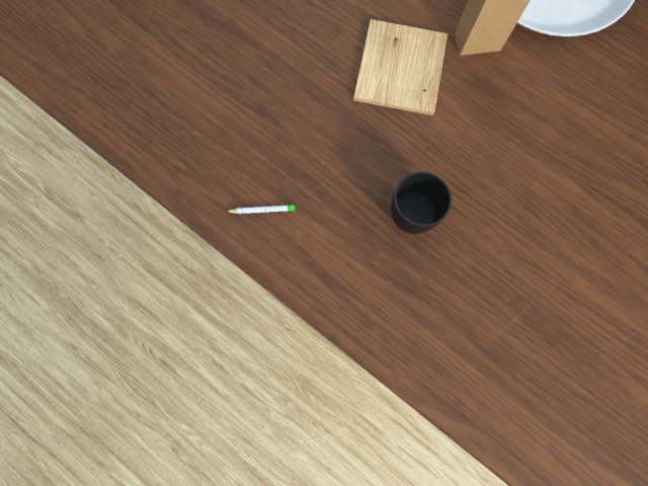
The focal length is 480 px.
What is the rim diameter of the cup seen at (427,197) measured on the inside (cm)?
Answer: 6.4 cm
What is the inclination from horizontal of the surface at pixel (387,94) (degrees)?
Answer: 0°
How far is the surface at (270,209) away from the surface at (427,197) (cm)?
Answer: 20.8 cm
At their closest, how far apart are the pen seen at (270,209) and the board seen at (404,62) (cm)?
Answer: 17.4 cm
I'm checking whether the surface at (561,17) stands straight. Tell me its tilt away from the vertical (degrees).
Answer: 90°
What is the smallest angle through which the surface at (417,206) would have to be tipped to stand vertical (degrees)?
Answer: 90°
